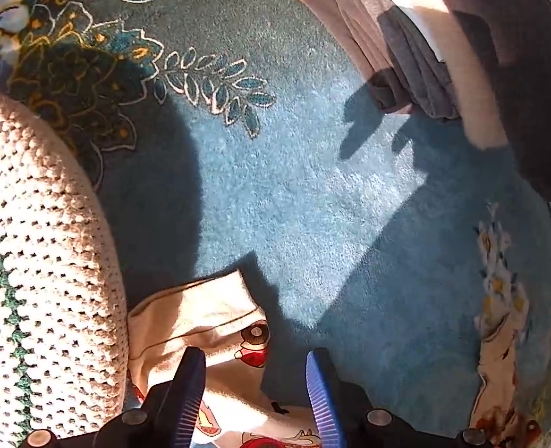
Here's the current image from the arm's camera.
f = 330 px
1. Say the depth of point [263, 371]. Spell it out.
Nine inches
2. depth check: point [168, 36] vs point [324, 81], which is farther
Point [324, 81]
3. What's the distance from my viewpoint to point [325, 280]? Spell it out.
Eleven inches
4. Distance from camera: which is greater, point [157, 163] or point [487, 258]?
Point [487, 258]
